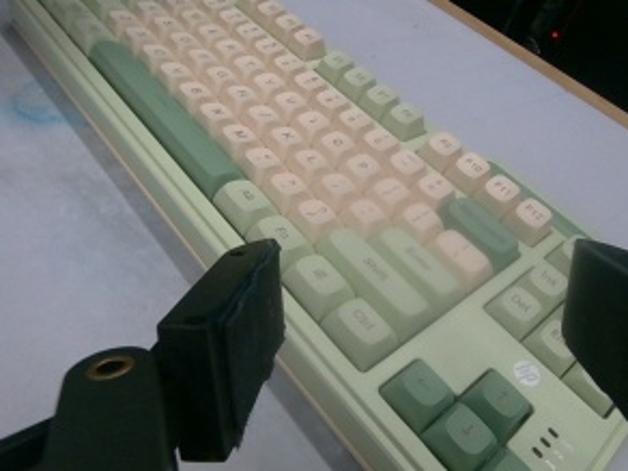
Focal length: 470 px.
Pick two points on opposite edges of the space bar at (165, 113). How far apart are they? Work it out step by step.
Real size ≈ 1.6 cm
Endpoints: (151, 127), (177, 104)
Apparent size = sqrt((177 - 151)^2 + (127 - 104)^2) = 35 px
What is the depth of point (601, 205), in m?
0.315
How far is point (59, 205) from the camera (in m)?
0.191
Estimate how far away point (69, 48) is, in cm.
23.2
